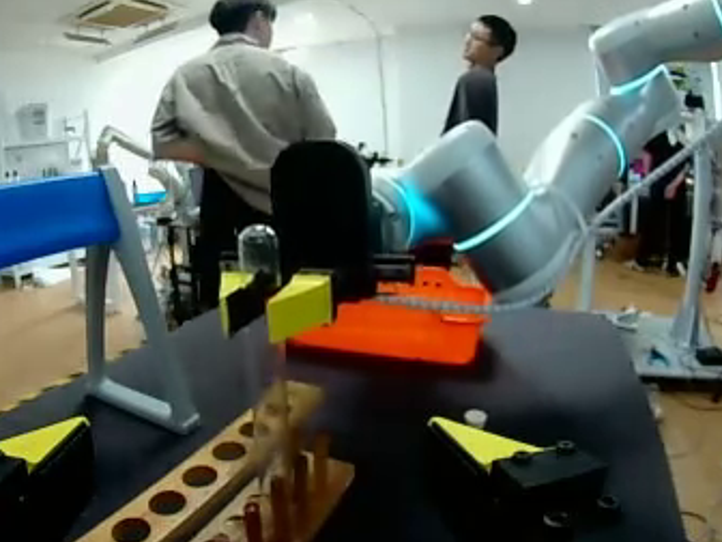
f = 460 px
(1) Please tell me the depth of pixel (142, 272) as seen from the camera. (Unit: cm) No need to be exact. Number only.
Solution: 40
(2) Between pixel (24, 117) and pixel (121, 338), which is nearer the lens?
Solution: pixel (121, 338)
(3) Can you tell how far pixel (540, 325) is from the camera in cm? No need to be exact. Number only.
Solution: 70
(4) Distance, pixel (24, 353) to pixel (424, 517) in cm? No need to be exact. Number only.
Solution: 283
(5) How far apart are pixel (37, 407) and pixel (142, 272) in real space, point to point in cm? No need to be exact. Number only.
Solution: 24
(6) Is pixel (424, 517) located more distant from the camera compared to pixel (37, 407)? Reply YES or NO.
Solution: NO
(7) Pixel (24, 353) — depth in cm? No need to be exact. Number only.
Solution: 221
